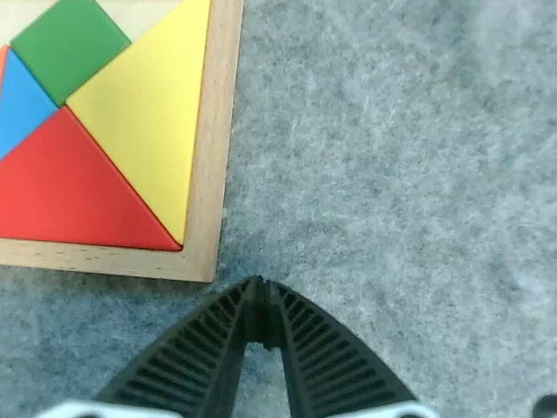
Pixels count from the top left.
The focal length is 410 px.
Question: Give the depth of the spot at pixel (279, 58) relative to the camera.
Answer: roughly 15 cm

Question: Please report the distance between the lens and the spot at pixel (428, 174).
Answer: roughly 14 cm

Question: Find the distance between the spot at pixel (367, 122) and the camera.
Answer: roughly 14 cm

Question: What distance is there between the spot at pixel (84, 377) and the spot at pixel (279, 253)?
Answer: roughly 8 cm

